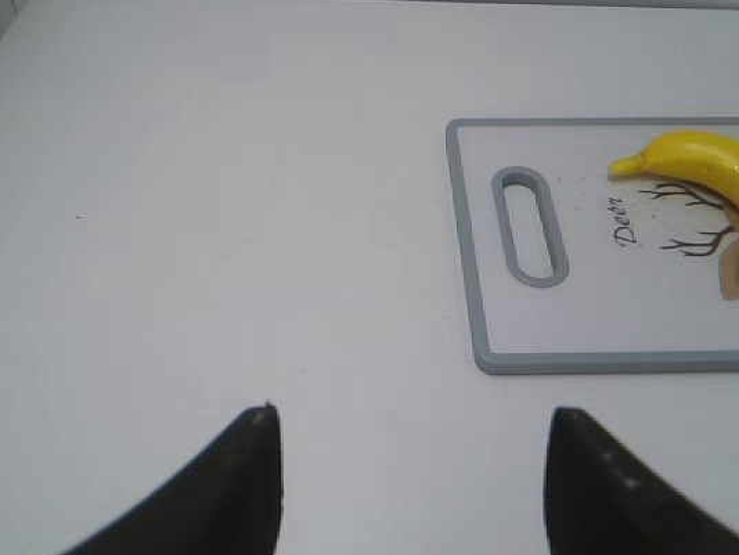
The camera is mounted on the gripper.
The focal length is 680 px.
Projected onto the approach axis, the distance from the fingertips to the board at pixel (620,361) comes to 25.4 cm.
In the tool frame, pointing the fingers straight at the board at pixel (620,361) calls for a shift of 12.4 cm to the right and 11.1 cm down.
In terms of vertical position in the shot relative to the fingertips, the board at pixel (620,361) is further up.
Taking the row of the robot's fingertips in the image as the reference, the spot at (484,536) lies below it.
